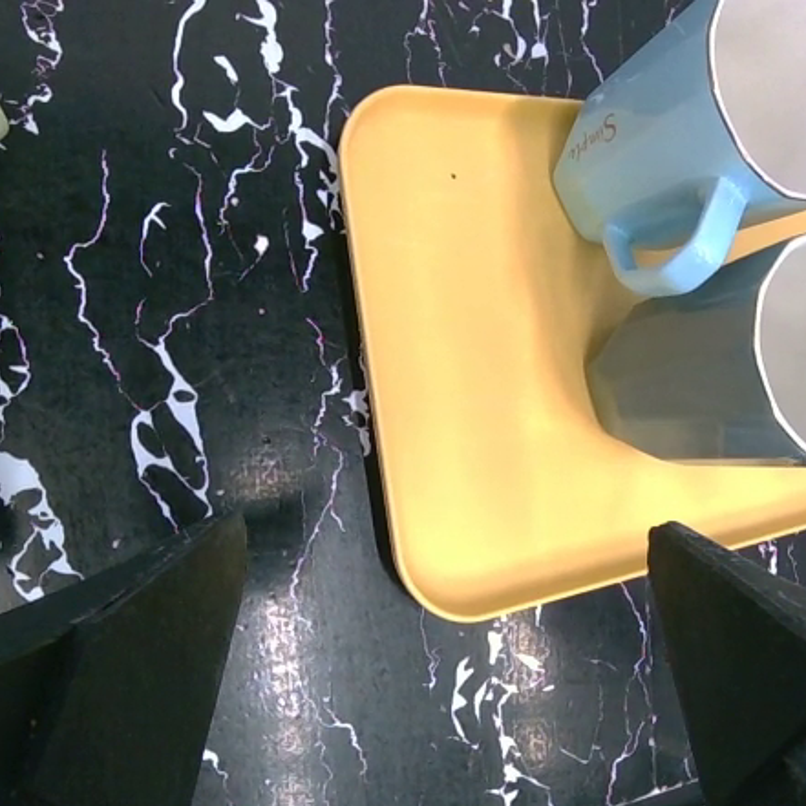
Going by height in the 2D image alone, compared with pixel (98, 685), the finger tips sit higher.
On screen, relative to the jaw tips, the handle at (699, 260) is higher.
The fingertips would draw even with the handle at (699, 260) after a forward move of 12.0 centimeters.
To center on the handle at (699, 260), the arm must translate right.
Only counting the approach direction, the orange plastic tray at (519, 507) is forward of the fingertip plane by 10.2 centimeters.
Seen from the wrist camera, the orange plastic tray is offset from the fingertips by 2.8 centimeters to the right.
